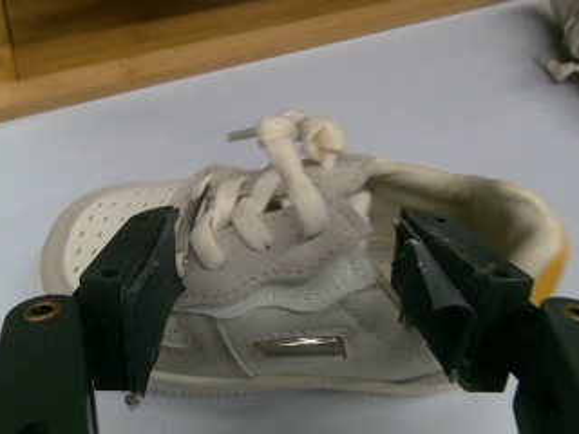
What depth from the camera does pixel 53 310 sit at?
6.3 centimetres

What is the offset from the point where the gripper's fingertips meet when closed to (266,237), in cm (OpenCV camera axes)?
(-0.7, -0.1, 1.7)

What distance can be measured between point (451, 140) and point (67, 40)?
0.25 meters

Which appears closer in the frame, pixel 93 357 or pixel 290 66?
pixel 93 357

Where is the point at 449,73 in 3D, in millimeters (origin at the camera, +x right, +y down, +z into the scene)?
(105, -96, 271)

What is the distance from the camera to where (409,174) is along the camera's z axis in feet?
0.42

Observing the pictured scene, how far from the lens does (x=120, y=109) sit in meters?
0.21

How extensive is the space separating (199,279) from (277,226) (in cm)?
3.4

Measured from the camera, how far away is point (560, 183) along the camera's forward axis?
21.9cm

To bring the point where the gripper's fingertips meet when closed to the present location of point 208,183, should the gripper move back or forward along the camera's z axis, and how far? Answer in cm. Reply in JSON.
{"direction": "forward", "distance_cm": 2.0}

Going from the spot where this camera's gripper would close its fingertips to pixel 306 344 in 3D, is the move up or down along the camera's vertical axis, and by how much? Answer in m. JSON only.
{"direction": "down", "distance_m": 0.034}

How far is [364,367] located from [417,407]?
29 mm

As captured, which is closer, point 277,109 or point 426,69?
point 277,109

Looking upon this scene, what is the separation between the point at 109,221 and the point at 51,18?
195 millimetres

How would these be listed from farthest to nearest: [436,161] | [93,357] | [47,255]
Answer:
[436,161] → [47,255] → [93,357]

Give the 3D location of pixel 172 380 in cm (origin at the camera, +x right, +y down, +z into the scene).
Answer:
(-3.8, 5.4, 12.5)

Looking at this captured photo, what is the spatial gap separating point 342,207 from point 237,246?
35 millimetres

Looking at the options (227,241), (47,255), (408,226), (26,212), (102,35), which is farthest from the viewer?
(102,35)

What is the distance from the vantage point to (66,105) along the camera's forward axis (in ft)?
0.69

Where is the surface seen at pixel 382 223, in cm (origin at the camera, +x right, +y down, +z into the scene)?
(3.2, 0.2, 14.1)

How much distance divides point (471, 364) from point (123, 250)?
6.9 centimetres

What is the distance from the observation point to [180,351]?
0.376 ft

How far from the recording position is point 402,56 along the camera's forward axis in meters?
0.28

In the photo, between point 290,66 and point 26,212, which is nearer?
point 26,212

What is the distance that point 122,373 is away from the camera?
0.219 ft

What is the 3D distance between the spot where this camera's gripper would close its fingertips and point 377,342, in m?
0.04

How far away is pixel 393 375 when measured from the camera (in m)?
0.13
